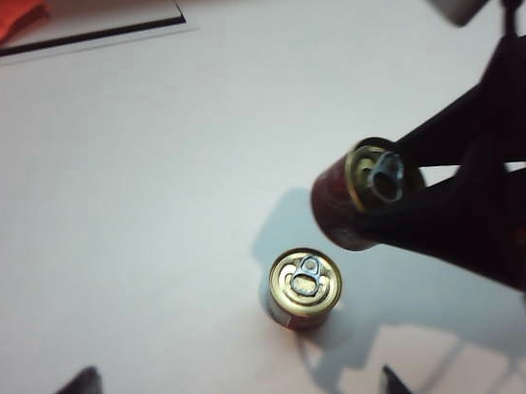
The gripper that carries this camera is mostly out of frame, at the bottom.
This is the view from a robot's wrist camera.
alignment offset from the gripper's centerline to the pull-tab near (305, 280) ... 2.5 centimeters right and 11.7 centimeters down
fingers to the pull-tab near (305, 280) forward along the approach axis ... 18.5 centimeters
